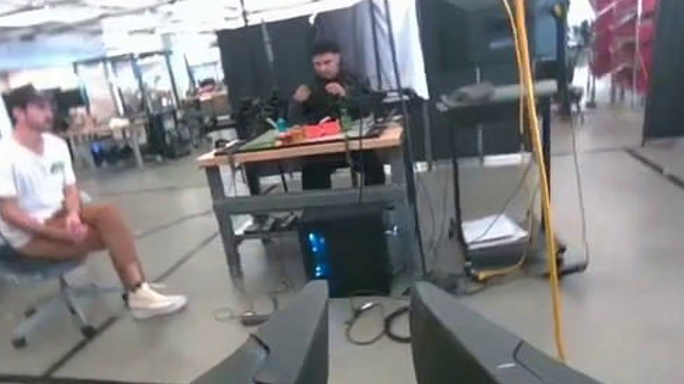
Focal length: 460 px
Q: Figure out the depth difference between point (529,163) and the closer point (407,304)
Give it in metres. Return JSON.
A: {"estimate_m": 1.77}
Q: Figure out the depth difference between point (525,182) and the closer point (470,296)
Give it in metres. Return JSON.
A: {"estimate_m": 1.36}
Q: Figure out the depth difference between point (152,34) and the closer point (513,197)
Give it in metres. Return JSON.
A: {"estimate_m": 1.80}
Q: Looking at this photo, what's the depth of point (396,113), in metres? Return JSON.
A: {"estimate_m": 2.75}
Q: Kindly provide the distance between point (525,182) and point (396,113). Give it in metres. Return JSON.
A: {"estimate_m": 1.55}
